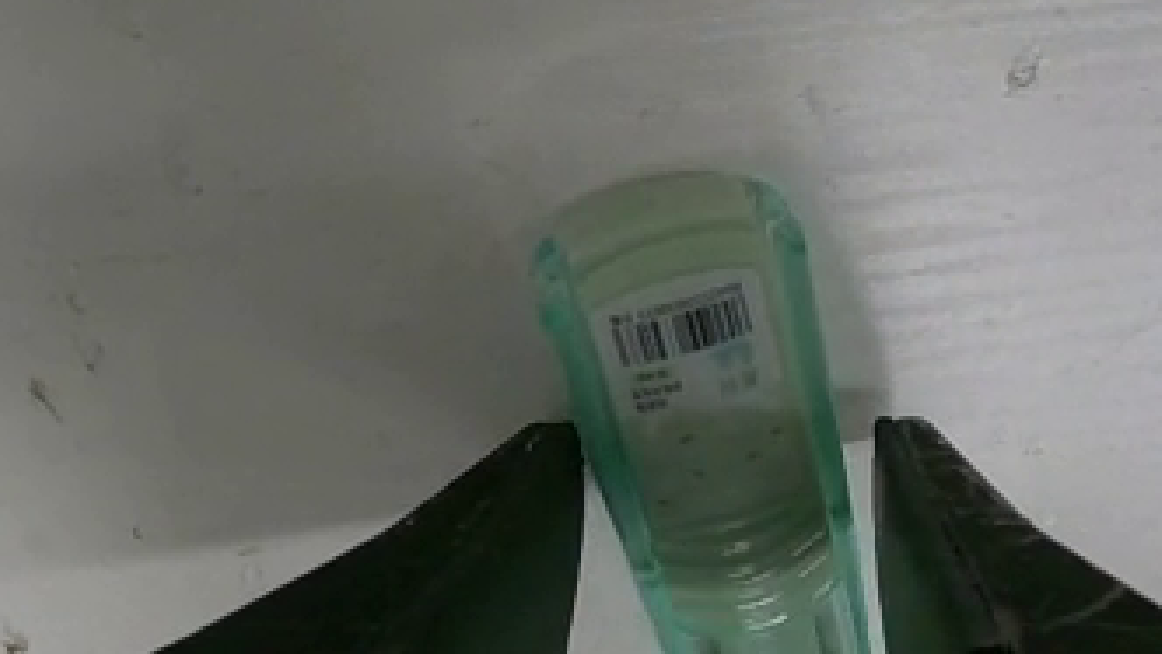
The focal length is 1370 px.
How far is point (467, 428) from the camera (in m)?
0.147
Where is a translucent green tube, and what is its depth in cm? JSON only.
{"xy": [673, 278], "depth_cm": 13.1}
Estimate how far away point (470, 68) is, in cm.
13.1
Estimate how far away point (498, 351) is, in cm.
14.4
